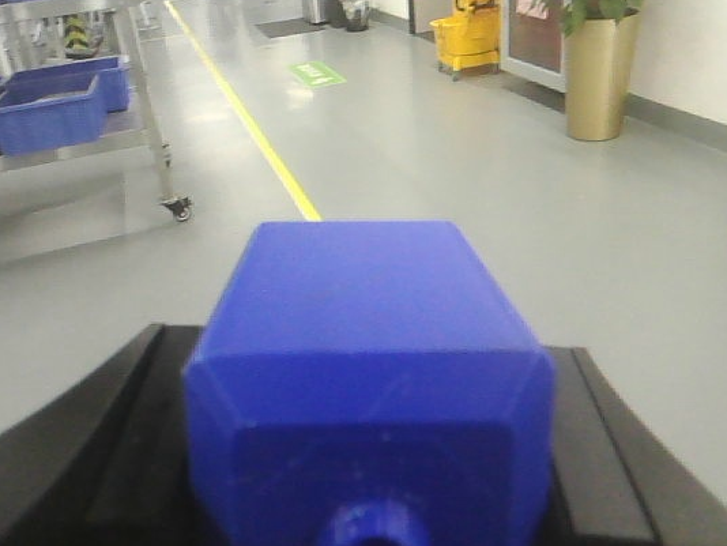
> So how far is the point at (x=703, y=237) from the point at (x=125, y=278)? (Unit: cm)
Just about 183.4 cm.
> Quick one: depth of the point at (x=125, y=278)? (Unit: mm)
2209 mm.
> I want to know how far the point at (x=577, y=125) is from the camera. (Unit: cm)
The point at (x=577, y=125) sits about 282.4 cm away.
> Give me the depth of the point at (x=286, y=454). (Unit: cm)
Roughly 7.3 cm.
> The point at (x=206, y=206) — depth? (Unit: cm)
Around 265.3 cm.
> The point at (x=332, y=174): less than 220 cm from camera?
no
